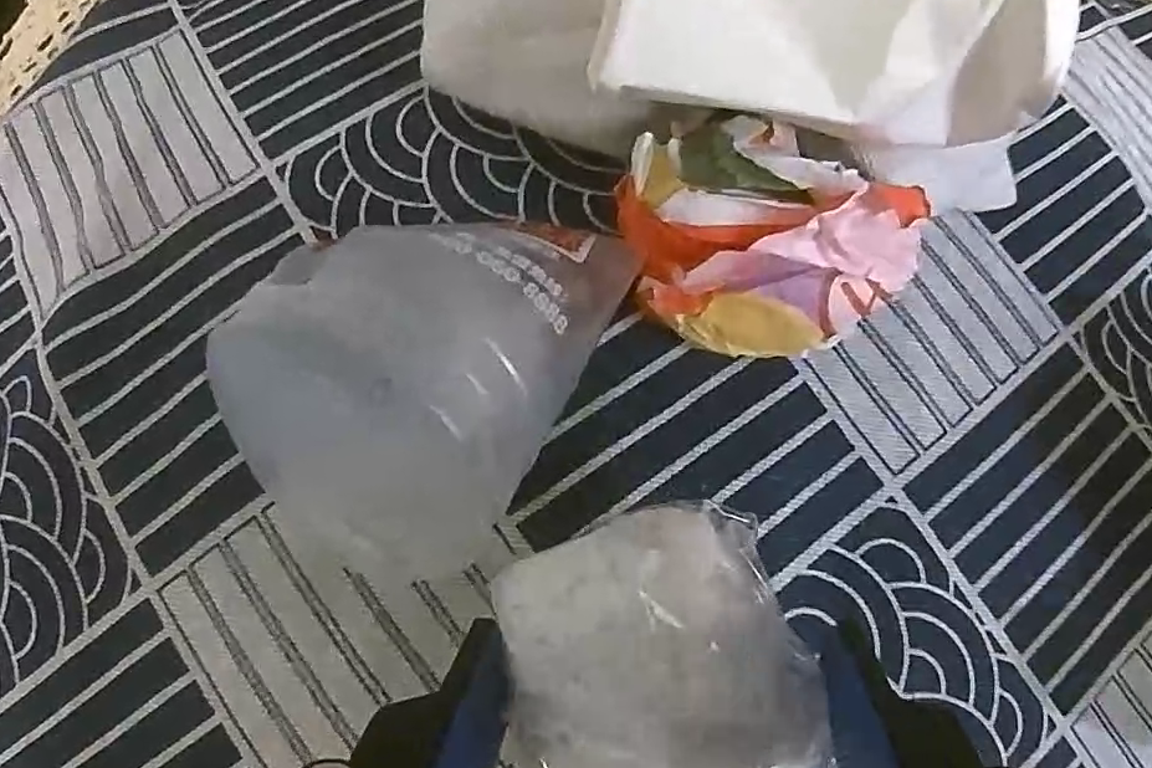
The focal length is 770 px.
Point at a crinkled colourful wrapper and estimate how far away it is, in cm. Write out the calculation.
Pixel: (754, 271)
Endpoints: (624, 180), (881, 303)
Apparent size = √((881 - 624)² + (303 - 180)²) = 285 px
Actual size ≈ 5.6 cm
Depth = focal length · actual size / apparent size = 770 · 5.6 / 285 = 15.1 cm
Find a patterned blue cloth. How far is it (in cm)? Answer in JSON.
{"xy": [92, 619], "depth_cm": 12.9}
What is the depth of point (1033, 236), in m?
0.20
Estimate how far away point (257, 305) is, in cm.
10.2
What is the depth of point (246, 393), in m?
0.11
